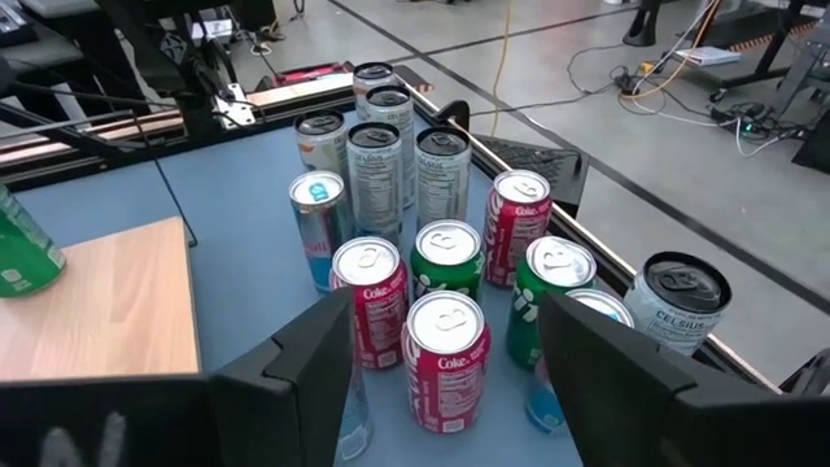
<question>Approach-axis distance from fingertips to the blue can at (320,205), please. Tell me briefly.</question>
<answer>Roughly 27.4 centimetres ahead of the tips.</answer>
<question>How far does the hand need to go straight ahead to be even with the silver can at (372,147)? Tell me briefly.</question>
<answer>32.3 centimetres.</answer>
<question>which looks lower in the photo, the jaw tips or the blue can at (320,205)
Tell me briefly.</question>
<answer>In the photo, the jaw tips appear lower than the blue can at (320,205).</answer>
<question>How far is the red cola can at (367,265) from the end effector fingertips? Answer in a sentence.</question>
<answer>Distance is 23.5 centimetres.</answer>
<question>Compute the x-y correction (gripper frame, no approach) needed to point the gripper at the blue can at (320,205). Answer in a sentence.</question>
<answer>Move 10.3 centimetres left and 5.4 centimetres down.</answer>
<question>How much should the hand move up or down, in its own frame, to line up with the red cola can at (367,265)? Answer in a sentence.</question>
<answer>You'd move 8.5 centimetres down.</answer>
